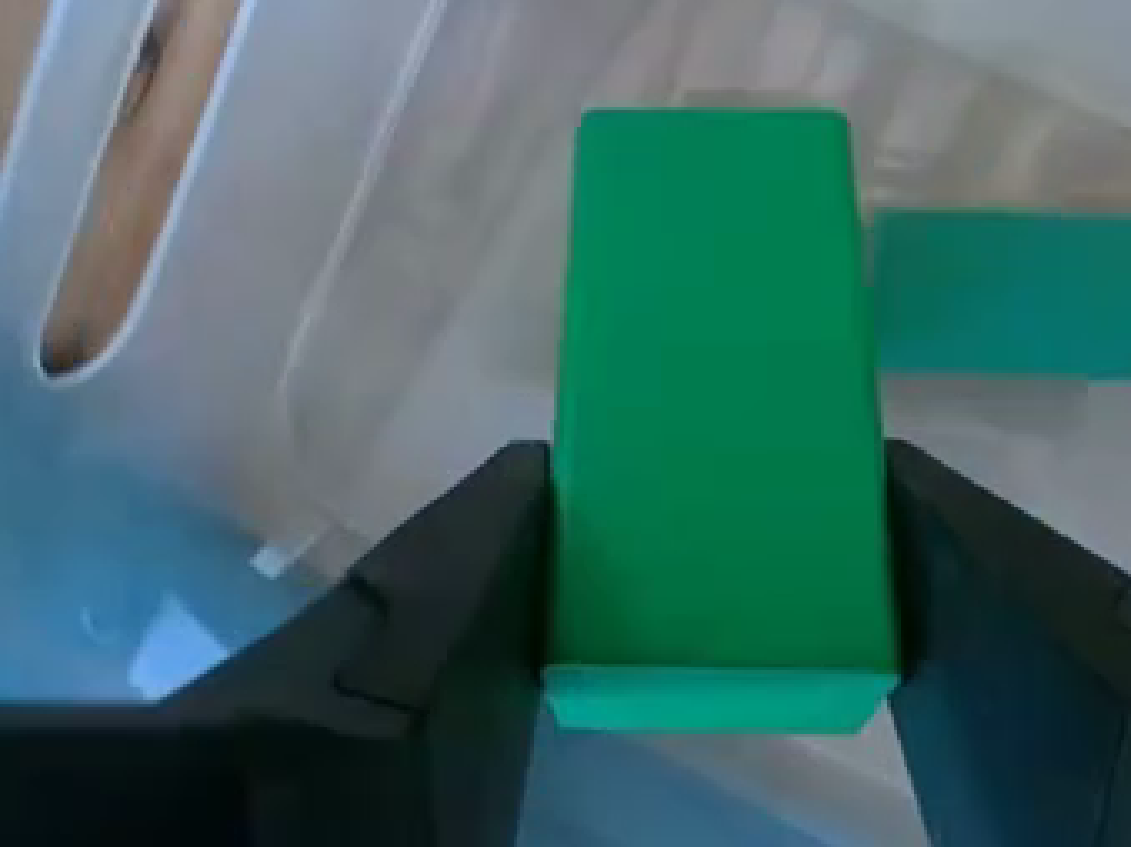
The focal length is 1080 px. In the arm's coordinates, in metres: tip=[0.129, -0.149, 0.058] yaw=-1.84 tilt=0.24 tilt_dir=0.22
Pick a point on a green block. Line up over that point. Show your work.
Green block: at (715, 415)
Spot straight below the gripper: (715, 498)
Error right in the picture ~ 0.000 m
Error up in the picture ~ 0.010 m
Picture right, in the arm's axes = (cos(yaw), sin(yaw)) = (cos(-1.84), sin(-1.84)) = (-0.266, -0.964)
Picture up, in the arm's axes = (-sin(yaw), cos(yaw)) = (0.964, -0.266)
Move = error right * picture right + error up * picture up = 0.000 * (-0.266, -0.964) + 0.010 * (0.964, -0.266) = (0.010, -0.003) m
Goal = tip + move = (0.129, -0.149) + (0.010, -0.003) = (0.139, -0.152) m
Length of the move = sqrt(0.010**2 + (-0.003)**2) = 0.010 m
Lined up to begin with (within 0.02 m)? 0.010 < 0.02, so yes
